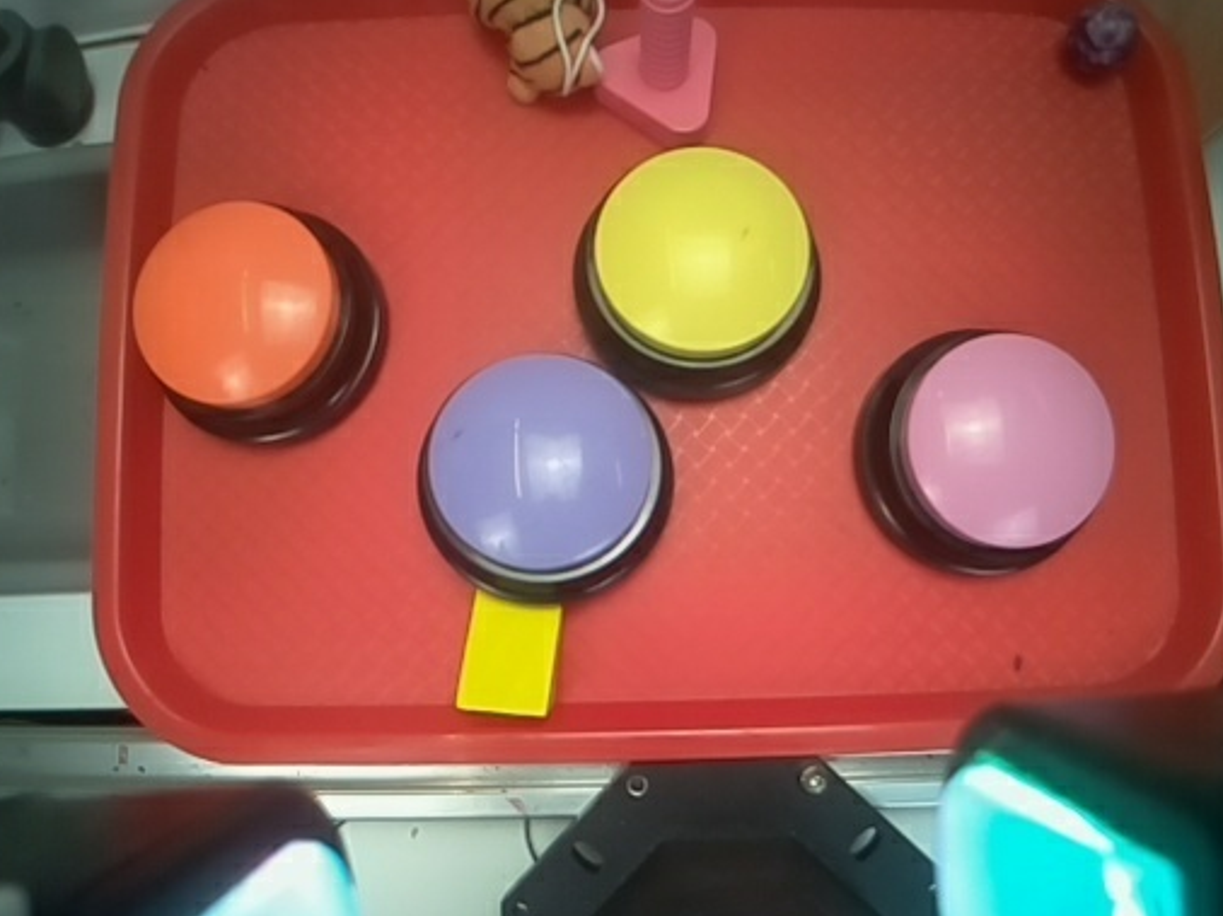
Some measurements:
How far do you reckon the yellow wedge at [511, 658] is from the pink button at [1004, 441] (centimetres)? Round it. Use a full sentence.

The segment joining the yellow wedge at [511, 658] and the pink button at [1004, 441] has a length of 18 cm.

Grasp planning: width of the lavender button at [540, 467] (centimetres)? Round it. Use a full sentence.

The lavender button at [540, 467] has a width of 8 cm.

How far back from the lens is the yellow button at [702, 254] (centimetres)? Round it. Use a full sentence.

The distance between the lens and the yellow button at [702, 254] is 26 cm.

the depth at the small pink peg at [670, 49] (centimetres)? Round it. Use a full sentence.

From the lens, the small pink peg at [670, 49] is about 27 cm away.

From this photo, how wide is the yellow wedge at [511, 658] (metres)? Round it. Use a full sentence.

To fit around the yellow wedge at [511, 658], the fingers should spread 0.03 m.

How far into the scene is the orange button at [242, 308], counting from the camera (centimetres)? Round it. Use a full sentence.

The camera is separated from the orange button at [242, 308] by 25 cm.

